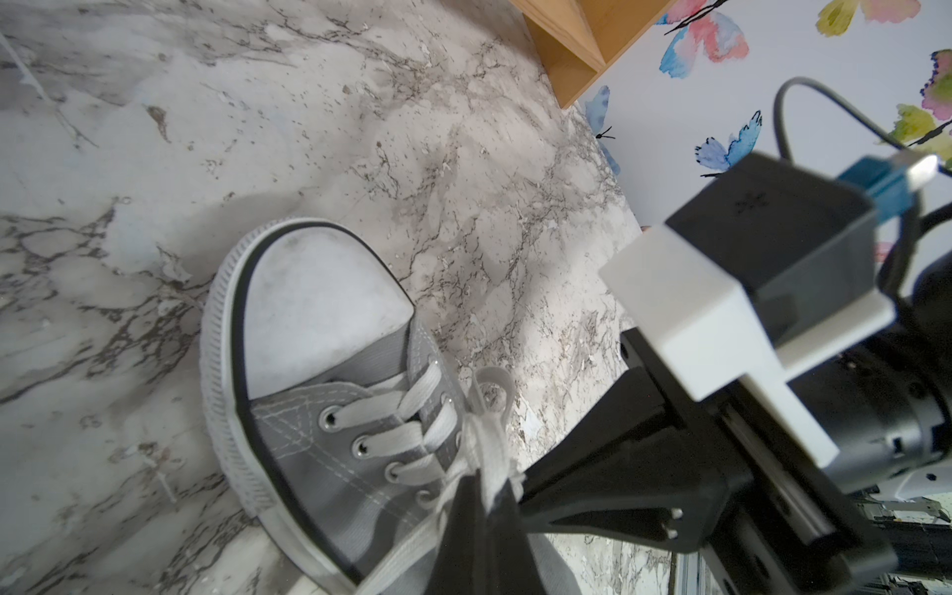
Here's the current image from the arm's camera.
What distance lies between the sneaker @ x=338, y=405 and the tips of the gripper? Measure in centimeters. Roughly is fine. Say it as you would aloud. Six centimetres.
